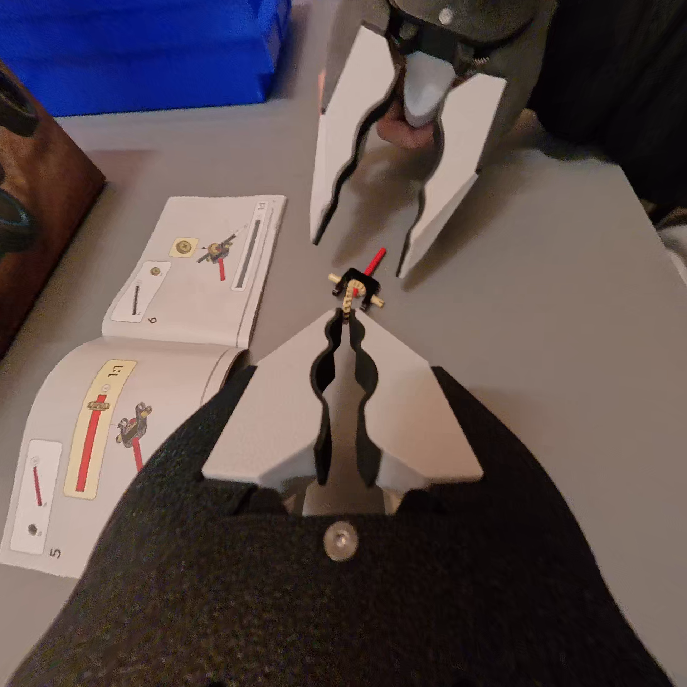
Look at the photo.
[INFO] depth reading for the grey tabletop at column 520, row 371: 6.6 inches
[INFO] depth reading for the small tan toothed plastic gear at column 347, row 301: 6.2 inches
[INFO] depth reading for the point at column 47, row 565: 5.6 inches
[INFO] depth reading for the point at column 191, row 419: 3.0 inches
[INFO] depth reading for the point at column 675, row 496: 5.4 inches
